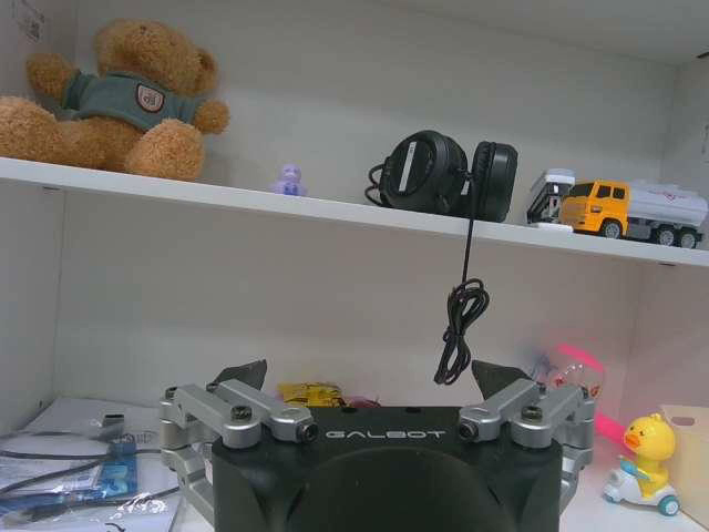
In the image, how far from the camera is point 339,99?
661mm

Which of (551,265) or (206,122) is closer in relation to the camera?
(206,122)

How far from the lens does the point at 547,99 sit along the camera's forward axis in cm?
71.7

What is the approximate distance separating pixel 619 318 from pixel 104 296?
33.90 inches

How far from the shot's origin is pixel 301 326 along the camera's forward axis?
0.685 m

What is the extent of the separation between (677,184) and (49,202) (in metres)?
0.971

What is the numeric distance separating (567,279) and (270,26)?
2.074ft

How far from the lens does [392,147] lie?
68.3 cm

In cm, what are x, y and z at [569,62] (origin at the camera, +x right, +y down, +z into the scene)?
(36.8, -34.5, 71.6)

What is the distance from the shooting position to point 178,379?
2.174 ft

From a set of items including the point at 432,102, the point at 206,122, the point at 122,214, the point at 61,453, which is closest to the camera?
the point at 61,453

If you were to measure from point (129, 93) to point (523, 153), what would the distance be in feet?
1.930

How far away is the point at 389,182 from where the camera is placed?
518 millimetres

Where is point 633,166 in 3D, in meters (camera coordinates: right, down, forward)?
(0.499, -0.181, 0.756)

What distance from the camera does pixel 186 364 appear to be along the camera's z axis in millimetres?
663

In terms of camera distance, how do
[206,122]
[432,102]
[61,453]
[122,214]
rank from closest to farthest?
1. [61,453]
2. [206,122]
3. [122,214]
4. [432,102]

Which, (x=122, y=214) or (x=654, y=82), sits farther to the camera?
(x=654, y=82)

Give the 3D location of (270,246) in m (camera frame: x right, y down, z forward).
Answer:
(-0.119, -0.035, 0.663)

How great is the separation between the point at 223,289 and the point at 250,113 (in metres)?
0.267

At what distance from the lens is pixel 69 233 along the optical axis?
0.616 meters

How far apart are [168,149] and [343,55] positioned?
1.127 ft

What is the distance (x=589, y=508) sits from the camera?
55.7cm
